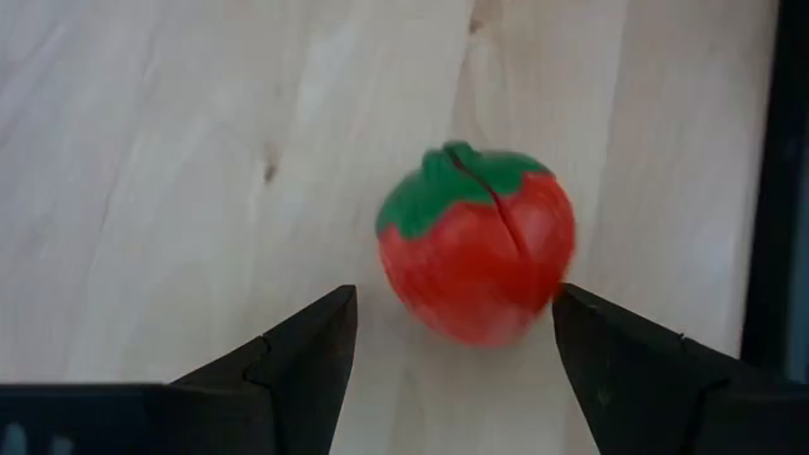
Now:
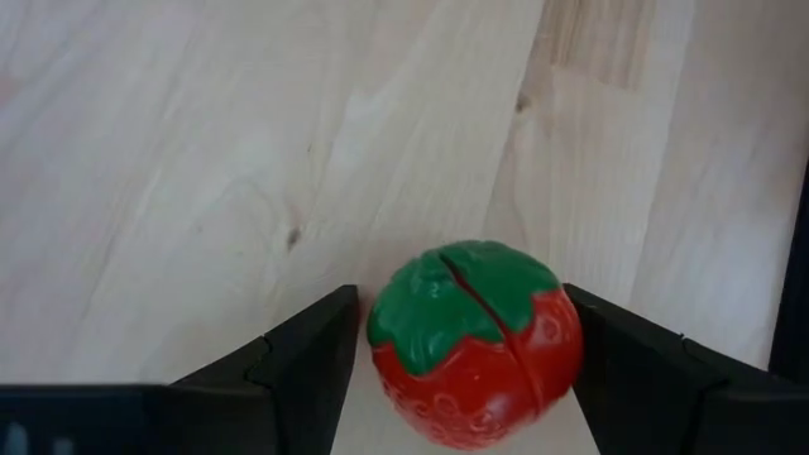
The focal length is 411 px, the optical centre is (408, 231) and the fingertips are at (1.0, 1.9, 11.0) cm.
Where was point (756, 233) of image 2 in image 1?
[723, 135]
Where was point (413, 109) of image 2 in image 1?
[372, 43]
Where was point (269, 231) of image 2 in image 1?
[248, 170]
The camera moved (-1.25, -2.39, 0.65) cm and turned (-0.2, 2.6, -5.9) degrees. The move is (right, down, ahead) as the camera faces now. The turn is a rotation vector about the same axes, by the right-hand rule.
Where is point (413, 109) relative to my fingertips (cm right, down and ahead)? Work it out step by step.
Same point in image 1: (372, 43)
Lens distortion: small
With the camera's turn undone = (372, 43) rotated by (0.2, -2.6, 5.9) degrees = (373, 37)
Shift in y = 37 − 109 = -72 px
Pixels from centre = 37 − 231 = -194 px
Depth = (focal length × move down − pixels from centre × move ahead) / shift = (411 × (-2.39) − (-194) × 0.65) / (-72) = (-982.29 − (-126.1)) / (-72) = -856.19 / (-72) = 11.9 cm
Right of the camera = (x − centre x) × depth / focal length = (413 − 408) × 11.9 / 411 = 0.1 cm
Down from the camera = (y − centre y) × depth / focal length = (109 − 231) × 11.9 / 411 = -3.5 cm
Offset = (right, down, depth) − fingertips = (0.1, -3.5, 11.9) − (1.0, 1.9, 11.0) = (-0.9, -5.4, 0.9) cm
Between the fingers? no
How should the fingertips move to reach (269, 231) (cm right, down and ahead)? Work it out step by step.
Same point in image 1: (248, 170)
Lens distortion: small
With the camera's turn undone = (248, 170) rotated by (0.2, -2.6, 5.9) degrees = (233, 150)
Shift in y = 150 − 231 = -81 px
Pixels from centre = 150 − 231 = -81 px
Depth = (focal length × move down − pixels from centre × move ahead) / shift = (411 × (-2.39) − (-81) × 0.65) / (-81) = (-982.29 − (-52.65)) / (-81) = -929.64 / (-81) = 11.5 cm
Right of the camera = (x − centre x) × depth / focal length = (269 − 408) × 11.5 / 411 = -3.9 cm
Down from the camera = (y − centre y) × depth / focal length = (231 − 231) × 11.5 / 411 = 0.0 cm
Offset = (right, down, depth) − fingertips = (-3.9, 0.0, 11.5) − (1.0, 1.9, 11.0) = (-4.9, -1.9, 0.5) cm
Between the fingers? maybe
